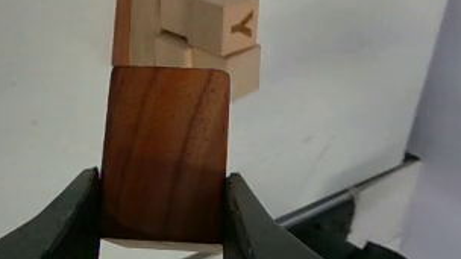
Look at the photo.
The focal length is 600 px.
Input: If the reddish-brown wood block at (167, 153) stays put, does the wood block tower need a nudge closer to the camera or farther from the camera to meet it?
Output: closer
Input: The reddish-brown wood block at (167, 153) doesn't move. Which direction in the frame, up or down, does the wood block tower have to travel to reach it?
Output: down
Input: The reddish-brown wood block at (167, 153) wider than 5.1 centimeters? Write 1 for yes and 0 for no.
Output: 0
